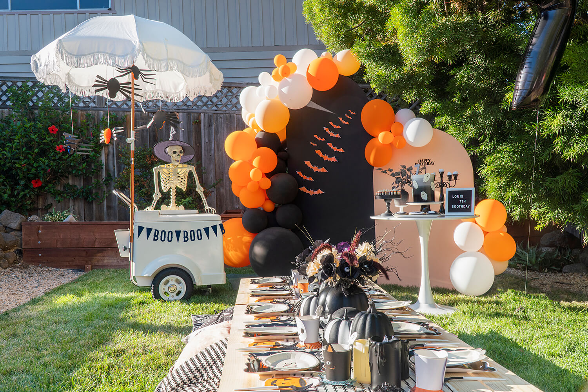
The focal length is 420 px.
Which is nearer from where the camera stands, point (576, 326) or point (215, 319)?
point (215, 319)

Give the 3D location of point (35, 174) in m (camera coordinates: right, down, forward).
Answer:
(-3.74, -0.32, 6.06)

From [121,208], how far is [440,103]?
4811mm

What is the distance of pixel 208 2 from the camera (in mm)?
7707

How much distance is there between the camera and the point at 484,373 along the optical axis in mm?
1258

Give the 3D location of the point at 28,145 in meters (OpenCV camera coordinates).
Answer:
(-3.89, -0.73, 6.13)

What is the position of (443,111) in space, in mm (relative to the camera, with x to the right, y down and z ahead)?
(1616, -911, 4527)

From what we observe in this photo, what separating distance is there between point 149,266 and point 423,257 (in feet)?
8.24

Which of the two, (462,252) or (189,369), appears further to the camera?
(462,252)

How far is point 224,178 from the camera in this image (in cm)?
651

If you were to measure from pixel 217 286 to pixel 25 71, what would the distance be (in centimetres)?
602

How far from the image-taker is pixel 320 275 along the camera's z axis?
1725 millimetres

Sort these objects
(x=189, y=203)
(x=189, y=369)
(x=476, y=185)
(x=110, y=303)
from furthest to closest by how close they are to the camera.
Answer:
(x=189, y=203) → (x=476, y=185) → (x=110, y=303) → (x=189, y=369)

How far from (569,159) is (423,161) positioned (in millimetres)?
1294

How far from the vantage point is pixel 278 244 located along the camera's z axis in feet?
13.8

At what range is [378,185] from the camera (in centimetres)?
462

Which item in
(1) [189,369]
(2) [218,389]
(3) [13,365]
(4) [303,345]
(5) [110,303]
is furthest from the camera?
(5) [110,303]

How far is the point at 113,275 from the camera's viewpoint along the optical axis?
524cm

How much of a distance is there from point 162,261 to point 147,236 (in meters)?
0.28

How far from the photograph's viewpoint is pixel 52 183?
6207 millimetres

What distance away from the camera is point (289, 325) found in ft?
5.60

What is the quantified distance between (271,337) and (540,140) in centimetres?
349
